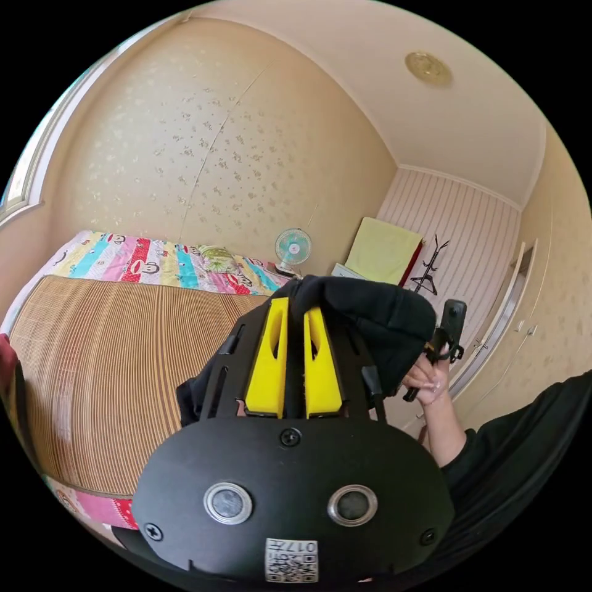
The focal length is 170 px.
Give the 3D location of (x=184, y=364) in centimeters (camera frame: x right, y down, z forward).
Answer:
(-40.1, 21.8, 50.7)

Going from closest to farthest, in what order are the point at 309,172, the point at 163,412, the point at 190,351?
the point at 163,412, the point at 190,351, the point at 309,172

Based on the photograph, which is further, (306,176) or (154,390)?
(306,176)

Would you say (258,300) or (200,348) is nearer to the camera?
(200,348)

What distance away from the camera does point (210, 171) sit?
1.26 meters

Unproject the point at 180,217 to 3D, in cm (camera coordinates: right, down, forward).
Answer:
(-112.7, -79.5, 131.2)

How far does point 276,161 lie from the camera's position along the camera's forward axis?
1544mm

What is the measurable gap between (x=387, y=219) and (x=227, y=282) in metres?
2.78

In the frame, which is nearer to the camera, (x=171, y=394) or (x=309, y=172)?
(x=171, y=394)

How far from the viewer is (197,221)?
1.43 metres

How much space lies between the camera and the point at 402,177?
2330 mm

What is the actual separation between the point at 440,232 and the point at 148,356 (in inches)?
129.77

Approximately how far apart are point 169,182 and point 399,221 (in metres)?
3.15

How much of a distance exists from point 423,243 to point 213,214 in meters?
2.81

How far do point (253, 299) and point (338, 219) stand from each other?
1950 millimetres

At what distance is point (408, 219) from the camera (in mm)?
2342

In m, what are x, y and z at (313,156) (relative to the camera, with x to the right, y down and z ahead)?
(0.167, -1.783, 1.696)

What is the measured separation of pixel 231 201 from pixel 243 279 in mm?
876

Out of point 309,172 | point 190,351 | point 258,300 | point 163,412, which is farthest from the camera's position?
point 309,172

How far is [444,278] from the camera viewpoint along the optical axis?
1999 millimetres

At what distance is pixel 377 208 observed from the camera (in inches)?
104.67

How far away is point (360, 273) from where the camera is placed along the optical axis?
2.69 metres

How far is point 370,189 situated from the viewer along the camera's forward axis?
2.37 meters
